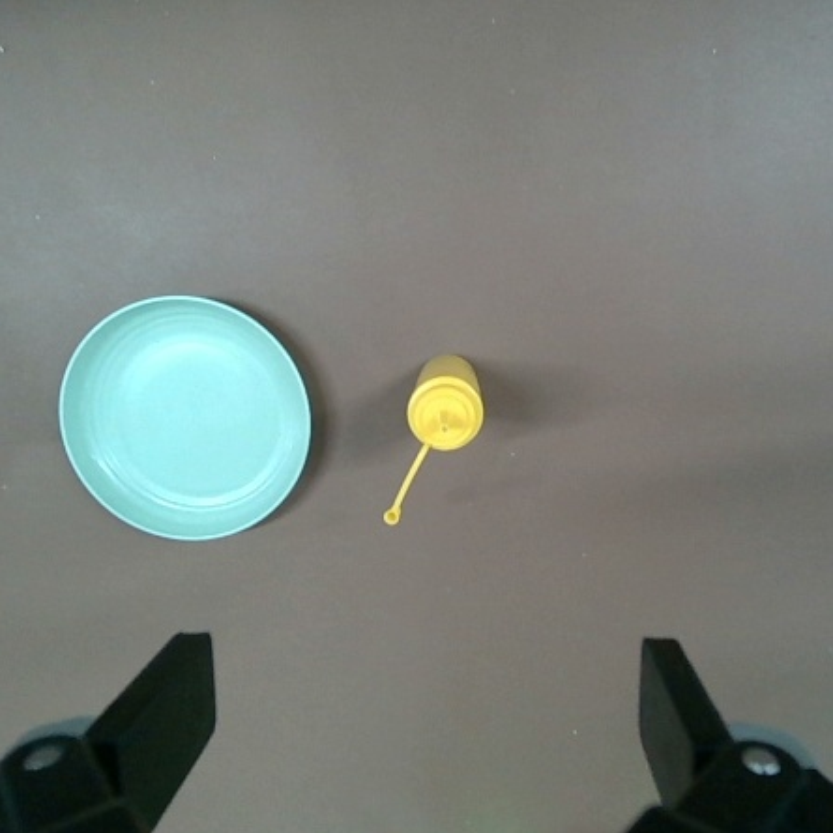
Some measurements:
For a 30 cm opening, is the plate at (184, 395) narrow enough? Answer yes or no.
Yes
